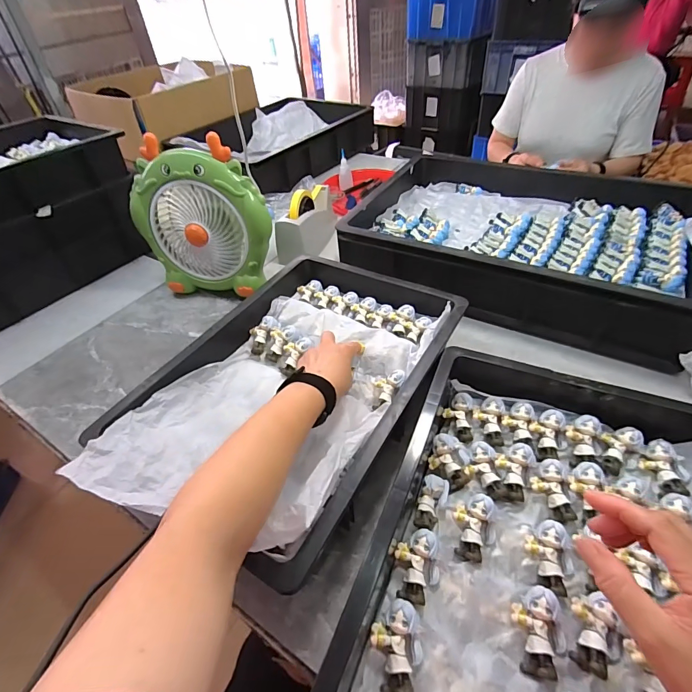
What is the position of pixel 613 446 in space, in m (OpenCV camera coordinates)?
(0.303, 0.113, 0.431)

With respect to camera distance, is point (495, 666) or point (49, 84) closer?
point (495, 666)

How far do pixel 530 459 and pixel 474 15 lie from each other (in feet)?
7.326

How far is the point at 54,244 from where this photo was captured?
2.499 ft

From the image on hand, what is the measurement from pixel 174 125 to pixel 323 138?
0.471m

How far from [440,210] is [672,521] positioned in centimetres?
72.9

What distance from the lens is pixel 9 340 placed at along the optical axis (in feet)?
2.522

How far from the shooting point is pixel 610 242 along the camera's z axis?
65.2 centimetres

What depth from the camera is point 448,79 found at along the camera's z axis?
2061 millimetres

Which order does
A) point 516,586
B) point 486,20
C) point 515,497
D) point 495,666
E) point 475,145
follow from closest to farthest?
1. point 495,666
2. point 516,586
3. point 515,497
4. point 486,20
5. point 475,145

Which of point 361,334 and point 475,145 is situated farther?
point 475,145

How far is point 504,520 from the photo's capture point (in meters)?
0.397

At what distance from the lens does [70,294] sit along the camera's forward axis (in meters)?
0.832

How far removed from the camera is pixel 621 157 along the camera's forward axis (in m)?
0.994

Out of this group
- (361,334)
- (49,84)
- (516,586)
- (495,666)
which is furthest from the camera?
(49,84)

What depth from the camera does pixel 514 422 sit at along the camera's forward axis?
0.461 meters

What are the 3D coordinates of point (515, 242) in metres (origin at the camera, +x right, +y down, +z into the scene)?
(0.305, -0.185, 0.682)

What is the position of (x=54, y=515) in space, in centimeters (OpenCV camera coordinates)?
(-123.5, 71.9, 161.2)

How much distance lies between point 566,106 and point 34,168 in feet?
4.142

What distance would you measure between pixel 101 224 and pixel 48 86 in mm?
616

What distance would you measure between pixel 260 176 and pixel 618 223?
81.0 cm

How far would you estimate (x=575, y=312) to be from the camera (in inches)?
21.85

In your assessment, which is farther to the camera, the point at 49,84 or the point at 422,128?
the point at 422,128
